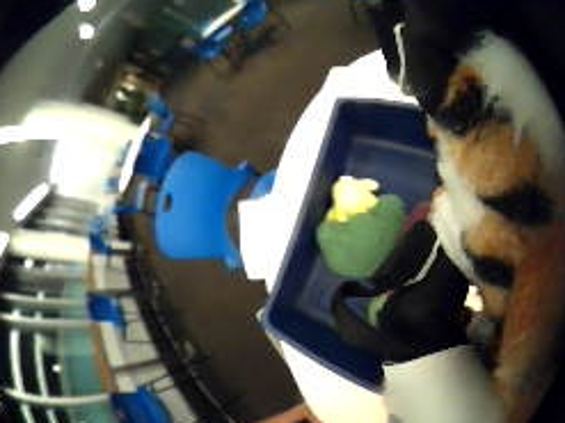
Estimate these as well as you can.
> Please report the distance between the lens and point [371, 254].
22.4 centimeters.
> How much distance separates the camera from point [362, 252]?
22.7 centimeters.
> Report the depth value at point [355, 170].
34.1 centimeters.
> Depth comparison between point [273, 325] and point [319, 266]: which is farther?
Point [319, 266].
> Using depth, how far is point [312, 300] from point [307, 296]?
1.2 centimeters.
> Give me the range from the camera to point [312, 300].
31.7 centimeters.
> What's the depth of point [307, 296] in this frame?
32.3 centimeters.
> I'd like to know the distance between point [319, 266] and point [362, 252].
11.9 centimeters.
